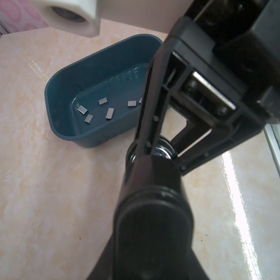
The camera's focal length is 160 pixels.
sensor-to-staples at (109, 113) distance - 0.331 m
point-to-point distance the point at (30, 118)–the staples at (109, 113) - 0.196 m
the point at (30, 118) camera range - 0.378 m
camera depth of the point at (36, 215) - 0.282 m
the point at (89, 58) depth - 0.323 m
